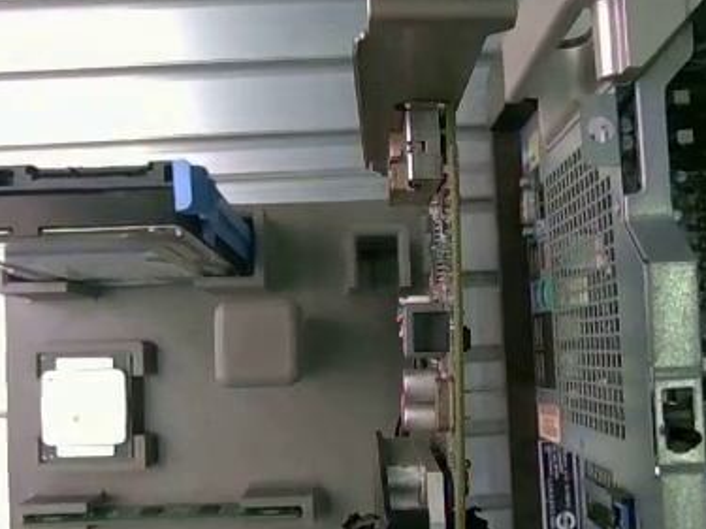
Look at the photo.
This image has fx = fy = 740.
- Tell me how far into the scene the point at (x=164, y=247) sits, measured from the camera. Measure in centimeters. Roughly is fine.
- 28 centimetres
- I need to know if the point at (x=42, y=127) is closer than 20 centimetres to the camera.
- No
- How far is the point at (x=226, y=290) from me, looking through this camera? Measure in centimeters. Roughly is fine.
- 38 centimetres
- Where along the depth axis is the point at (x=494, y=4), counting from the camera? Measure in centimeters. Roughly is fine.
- 12 centimetres
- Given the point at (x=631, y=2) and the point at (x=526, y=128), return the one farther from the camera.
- The point at (x=526, y=128)
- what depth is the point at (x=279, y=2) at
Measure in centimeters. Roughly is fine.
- 42 centimetres
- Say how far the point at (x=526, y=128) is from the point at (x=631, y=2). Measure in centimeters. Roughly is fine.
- 14 centimetres
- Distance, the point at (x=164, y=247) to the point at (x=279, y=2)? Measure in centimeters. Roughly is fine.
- 20 centimetres
